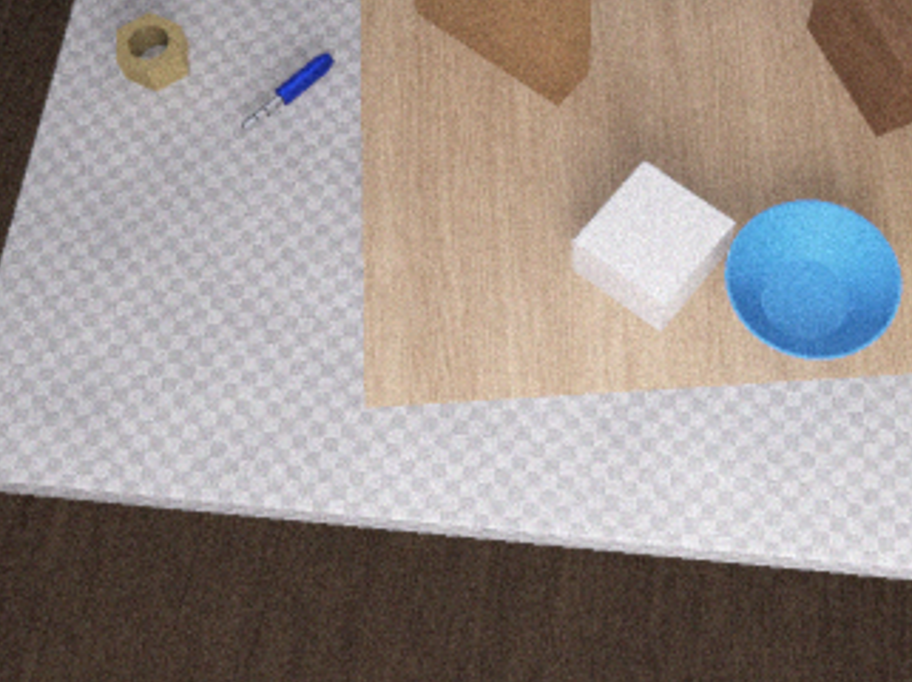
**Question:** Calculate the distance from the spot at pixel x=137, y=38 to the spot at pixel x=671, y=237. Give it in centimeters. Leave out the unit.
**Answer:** 35.6

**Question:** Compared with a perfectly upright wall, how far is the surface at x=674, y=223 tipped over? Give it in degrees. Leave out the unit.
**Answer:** 90

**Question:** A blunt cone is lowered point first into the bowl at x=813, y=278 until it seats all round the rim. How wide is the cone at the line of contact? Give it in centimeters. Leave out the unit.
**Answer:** 9.3

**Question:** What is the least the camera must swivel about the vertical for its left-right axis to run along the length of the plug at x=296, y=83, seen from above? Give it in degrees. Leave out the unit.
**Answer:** 45

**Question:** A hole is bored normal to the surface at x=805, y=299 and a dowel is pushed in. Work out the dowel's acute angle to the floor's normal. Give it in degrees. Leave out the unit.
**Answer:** 0

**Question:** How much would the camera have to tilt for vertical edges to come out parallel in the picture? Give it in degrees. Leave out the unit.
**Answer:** 67

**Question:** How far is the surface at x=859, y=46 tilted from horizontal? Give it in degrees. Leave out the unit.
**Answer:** 90

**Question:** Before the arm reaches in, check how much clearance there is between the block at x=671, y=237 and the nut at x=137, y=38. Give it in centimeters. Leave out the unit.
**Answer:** 27.3

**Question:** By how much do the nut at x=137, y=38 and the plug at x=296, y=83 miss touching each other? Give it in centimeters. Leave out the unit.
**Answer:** 5.4

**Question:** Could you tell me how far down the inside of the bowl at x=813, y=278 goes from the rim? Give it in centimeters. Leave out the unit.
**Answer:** 2.7

